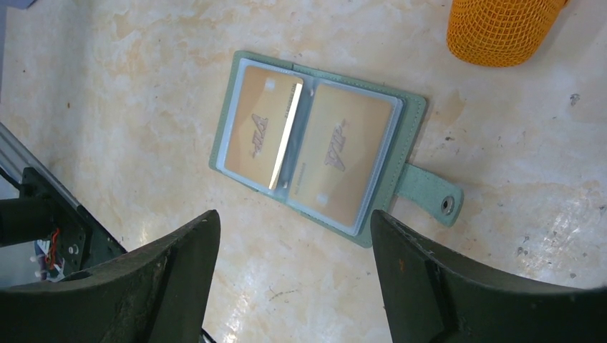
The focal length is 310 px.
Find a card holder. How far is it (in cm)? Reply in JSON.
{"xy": [317, 128], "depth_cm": 21.5}
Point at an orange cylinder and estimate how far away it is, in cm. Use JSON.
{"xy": [498, 28], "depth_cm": 13.6}
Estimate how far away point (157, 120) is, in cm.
32.2
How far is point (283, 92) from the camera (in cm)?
22.7
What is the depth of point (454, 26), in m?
0.147
